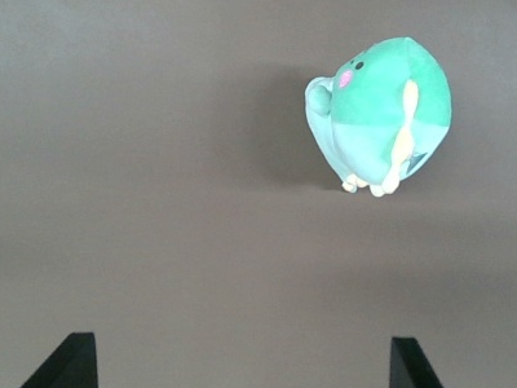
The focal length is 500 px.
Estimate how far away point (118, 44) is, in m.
0.556
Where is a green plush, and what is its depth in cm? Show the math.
Position in the image: (379, 115)
Edge pixels: (352, 58), (415, 170)
Size in pixels = sqrt((415 - 352)**2 + (170 - 58)**2) = 129 px
True size ~ 10.9 cm
Distance from the camera = focal length * true size / size in pixels = 500 * 10.9 / 129 = 42.2 cm
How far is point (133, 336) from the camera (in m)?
0.599
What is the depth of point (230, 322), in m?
0.605
